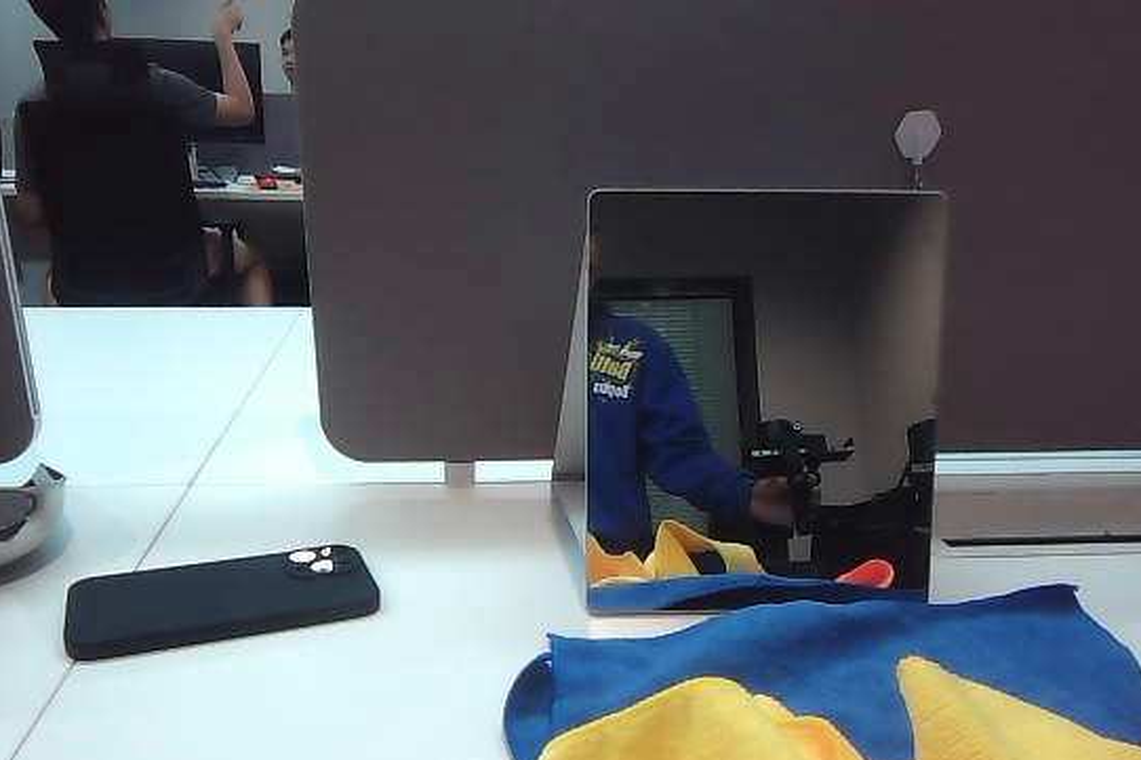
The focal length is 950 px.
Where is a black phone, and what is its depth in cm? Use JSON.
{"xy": [190, 605], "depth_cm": 51.4}
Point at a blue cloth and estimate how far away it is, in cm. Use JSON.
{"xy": [826, 657], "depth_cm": 47.4}
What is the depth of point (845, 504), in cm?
55.1
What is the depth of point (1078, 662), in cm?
46.2
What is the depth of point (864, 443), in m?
0.543
